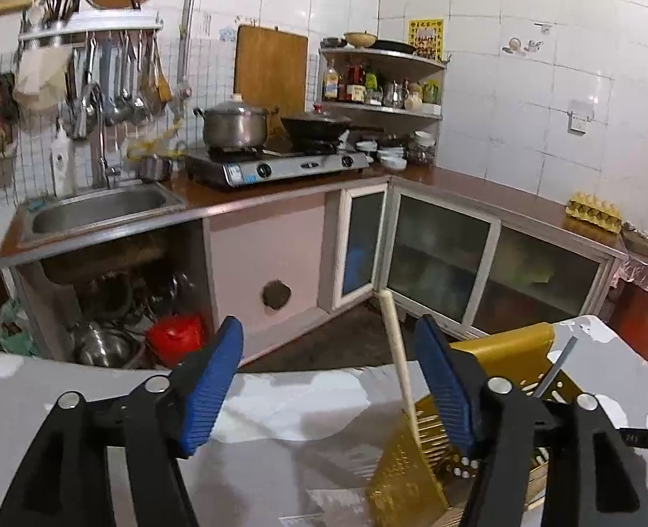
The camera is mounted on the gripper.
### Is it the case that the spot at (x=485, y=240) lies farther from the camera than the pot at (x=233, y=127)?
Yep

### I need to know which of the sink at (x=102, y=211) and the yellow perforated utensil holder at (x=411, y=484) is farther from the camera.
The sink

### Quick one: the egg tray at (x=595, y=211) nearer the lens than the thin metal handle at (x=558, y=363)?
Nope

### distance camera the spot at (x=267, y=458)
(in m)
0.257 m

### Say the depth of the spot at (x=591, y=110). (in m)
1.084 m

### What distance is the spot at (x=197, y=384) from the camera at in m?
0.077 m

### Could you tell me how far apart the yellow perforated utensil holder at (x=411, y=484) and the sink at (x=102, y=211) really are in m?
0.996 m

